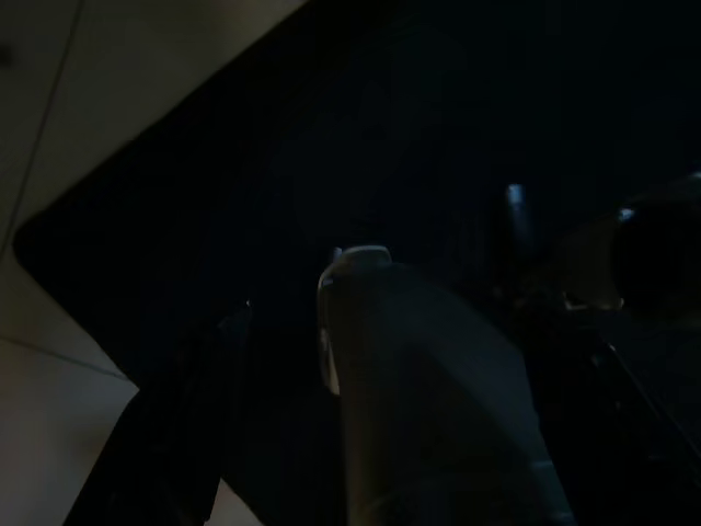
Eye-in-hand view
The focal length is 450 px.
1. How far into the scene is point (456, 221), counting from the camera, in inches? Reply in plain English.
From the lens, point (456, 221) is about 22.9 in away.
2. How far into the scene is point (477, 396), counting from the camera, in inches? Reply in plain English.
From the lens, point (477, 396) is about 4.5 in away.
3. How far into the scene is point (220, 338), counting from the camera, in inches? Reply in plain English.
From the lens, point (220, 338) is about 3.6 in away.
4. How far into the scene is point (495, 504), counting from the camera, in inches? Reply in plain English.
From the lens, point (495, 504) is about 3.5 in away.
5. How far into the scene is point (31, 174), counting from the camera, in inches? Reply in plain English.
From the lens, point (31, 174) is about 21.7 in away.
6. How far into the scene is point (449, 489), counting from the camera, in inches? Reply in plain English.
From the lens, point (449, 489) is about 3.6 in away.
